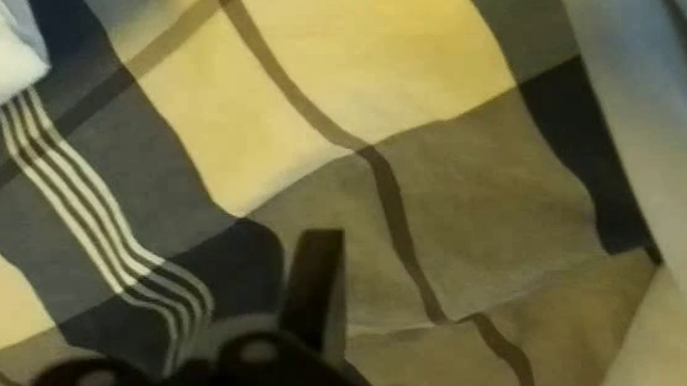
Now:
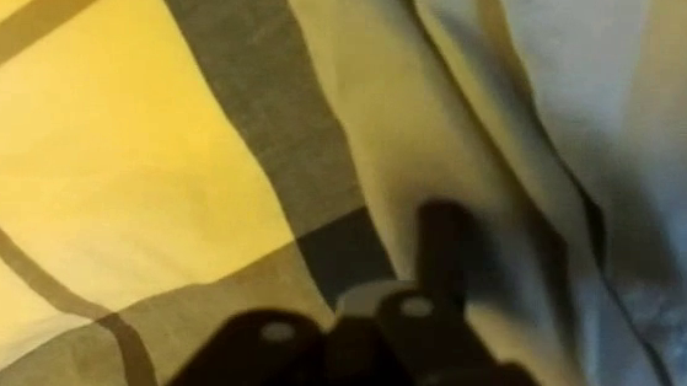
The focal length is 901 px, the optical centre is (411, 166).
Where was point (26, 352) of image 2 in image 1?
[302, 176]
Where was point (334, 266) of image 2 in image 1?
[545, 105]
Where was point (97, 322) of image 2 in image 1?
[357, 153]
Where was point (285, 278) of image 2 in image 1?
[509, 115]
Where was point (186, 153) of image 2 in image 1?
[431, 20]
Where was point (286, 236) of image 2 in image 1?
[510, 83]
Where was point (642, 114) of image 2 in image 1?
out of view
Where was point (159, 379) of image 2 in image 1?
[404, 195]
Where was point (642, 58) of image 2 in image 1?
out of view
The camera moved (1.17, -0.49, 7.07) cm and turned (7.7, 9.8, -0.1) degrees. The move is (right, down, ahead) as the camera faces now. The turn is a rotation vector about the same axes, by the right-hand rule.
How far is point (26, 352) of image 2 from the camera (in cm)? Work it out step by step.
Same point in image 1: (302, 176)
Lens distortion: small
Corrected for the turn = (302, 176) rotated by (-7.7, -9.8, 0.1) degrees = (138, 301)
Parallax in x = 138 - 26 = 112 px
Pixels from centre = 138 - 411 = -273 px
Depth = (focal length * move right - pixels from centre * move ahead) / parallax = (901 * 1.17 - (-273) * 7.07) / 112 = (1054.17 - (-1930.11)) / 112 = 2984.28 / 112 = 26.6 cm
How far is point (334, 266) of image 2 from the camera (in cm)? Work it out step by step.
Same point in image 1: (545, 105)
Lens distortion: small
Corrected for the turn = (545, 105) rotated by (-7.7, -9.8, 0.1) degrees = (390, 227)
Parallax in x = 390 - 334 = 56 px
Pixels from centre = 390 - 411 = -21 px
Depth = (focal length * move right - pixels from centre * move ahead) / parallax = (901 * 1.17 - (-21) * 7.07) / 56 = (1054.17 - (-148.47)) / 56 = 1202.64 / 56 = 21.5 cm
